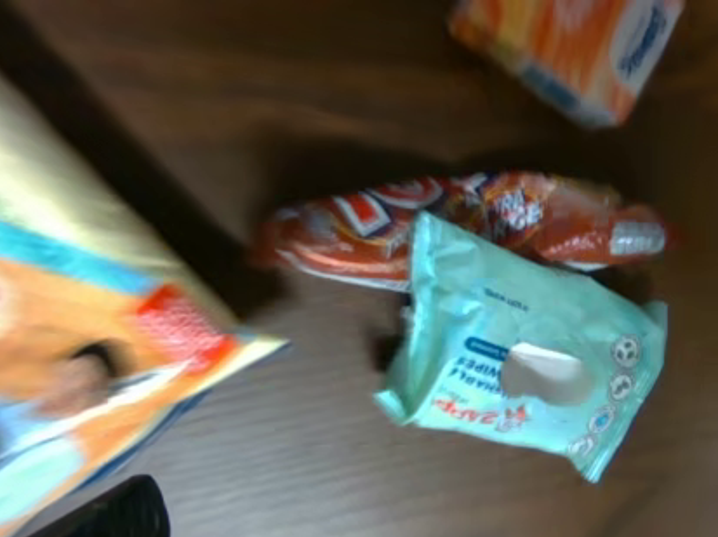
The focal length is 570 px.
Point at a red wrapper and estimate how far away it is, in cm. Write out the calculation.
Location: (459, 219)
Edge pixels: (251, 252), (646, 208)
Apparent span = √((646 - 251)² + (252 - 208)²) = 397 px
Real span ≈ 14.7 cm
Distance = focal length · real span / apparent span = 570 · 14.7 / 397 = 21.1 cm
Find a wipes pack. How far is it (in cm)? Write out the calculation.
Location: (520, 355)
Edge pixels: (495, 441), (546, 267)
Apparent span = √((546 - 495)² + (441 - 267)²) = 181 px
Real span ≈ 7.1 cm
Distance = focal length · real span / apparent span = 570 · 7.1 / 181 = 22.4 cm
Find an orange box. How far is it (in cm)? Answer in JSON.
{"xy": [571, 42], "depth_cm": 20.8}
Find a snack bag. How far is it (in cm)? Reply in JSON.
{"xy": [6, 313], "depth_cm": 15.7}
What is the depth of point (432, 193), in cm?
20.2
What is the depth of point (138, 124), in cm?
19.4
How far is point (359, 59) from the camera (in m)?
0.21
